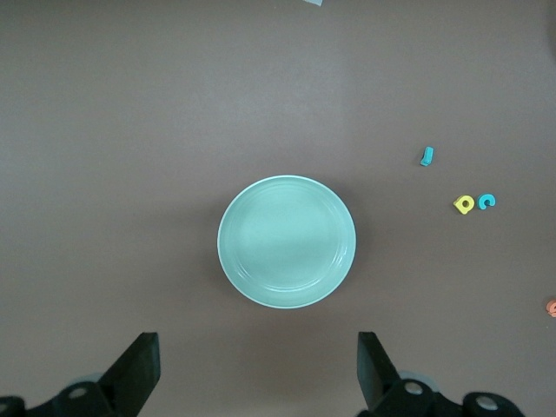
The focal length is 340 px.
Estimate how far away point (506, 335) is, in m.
0.546
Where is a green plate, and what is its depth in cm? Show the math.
Position in the image: (287, 232)
Opposite edges: (217, 241), (355, 241)
Span in the image = 355 − 217 = 138 px
Physical span ≈ 19.6 cm
Distance from the camera = focal length × physical span ÷ span in the image = 340 × 19.6 ÷ 138 = 48.3 cm
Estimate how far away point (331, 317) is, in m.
0.528
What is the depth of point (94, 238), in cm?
49.2
